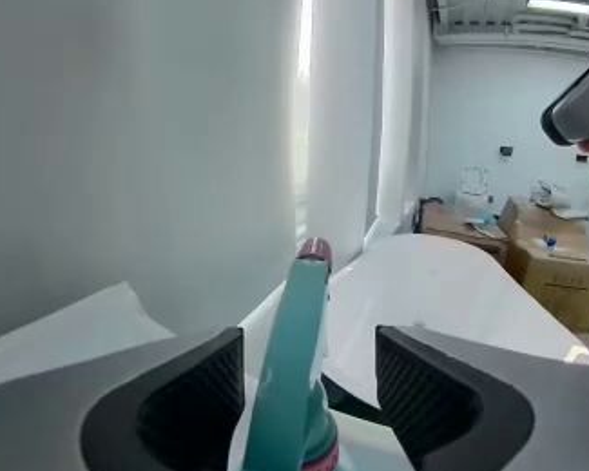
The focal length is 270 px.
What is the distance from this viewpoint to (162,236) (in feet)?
1.79

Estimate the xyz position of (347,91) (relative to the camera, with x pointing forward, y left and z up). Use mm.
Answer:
(858, -179, 503)

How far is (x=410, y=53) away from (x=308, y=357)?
1978mm

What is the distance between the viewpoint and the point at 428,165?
329.9cm

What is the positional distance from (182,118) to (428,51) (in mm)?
3104

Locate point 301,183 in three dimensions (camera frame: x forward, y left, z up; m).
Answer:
(1.034, -0.026, 0.197)

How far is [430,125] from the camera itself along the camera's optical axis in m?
3.13

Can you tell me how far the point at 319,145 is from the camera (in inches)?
37.72

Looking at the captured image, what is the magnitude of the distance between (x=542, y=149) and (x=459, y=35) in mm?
1792

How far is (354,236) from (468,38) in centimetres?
327.1

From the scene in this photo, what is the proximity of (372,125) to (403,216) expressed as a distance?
1.09 meters

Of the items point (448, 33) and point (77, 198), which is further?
point (448, 33)

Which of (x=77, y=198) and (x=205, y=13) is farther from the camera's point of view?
(x=205, y=13)

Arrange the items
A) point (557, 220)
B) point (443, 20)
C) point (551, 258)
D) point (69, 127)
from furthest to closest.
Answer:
point (443, 20) → point (557, 220) → point (551, 258) → point (69, 127)

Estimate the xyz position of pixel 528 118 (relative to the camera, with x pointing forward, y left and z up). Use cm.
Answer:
(246.7, -287.4, 136.6)

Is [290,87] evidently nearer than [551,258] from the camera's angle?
Yes

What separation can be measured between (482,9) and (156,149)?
3806 mm

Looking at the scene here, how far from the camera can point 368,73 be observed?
3.048 ft

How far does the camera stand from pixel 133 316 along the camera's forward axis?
0.35 metres

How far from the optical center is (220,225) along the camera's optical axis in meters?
0.69

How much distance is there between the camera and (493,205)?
297.2 cm

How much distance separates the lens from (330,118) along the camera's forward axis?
0.91 metres

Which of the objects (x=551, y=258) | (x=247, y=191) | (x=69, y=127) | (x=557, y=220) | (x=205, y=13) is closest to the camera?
(x=69, y=127)
